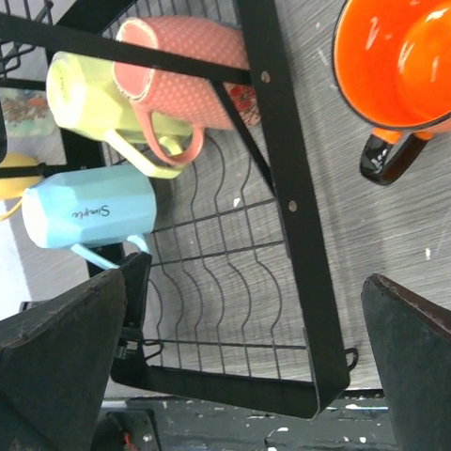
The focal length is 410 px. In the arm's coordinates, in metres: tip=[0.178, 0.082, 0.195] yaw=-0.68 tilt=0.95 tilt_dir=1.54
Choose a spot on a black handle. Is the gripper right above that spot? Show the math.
Black handle: pixel (389, 161)
Where the gripper would land: (415, 222)
Offset right in the picture ≈ 0.007 m (as if seen from straight overhead; perspective puts the point's pixel left of the landing spot)
Offset up in the picture ≈ 0.043 m
Picture right, in the arm's axes = (cos(yaw), sin(yaw)) = (cos(-0.68), sin(-0.68)) = (0.778, -0.629)
Picture up, in the arm's axes = (-sin(yaw), cos(yaw)) = (0.629, 0.778)
Move = offset right × picture right + offset up × picture up = 0.007 × (0.778, -0.629) + 0.043 × (0.629, 0.778) = (0.032, 0.029) m
Goal = tip + move = (0.178, 0.082) + (0.032, 0.029) = (0.210, 0.111) m
Length of the move = √(0.032² + 0.029²) = 0.043 m
Lined up (within 0.02 m)? 0.043 ≥ 0.02, so no
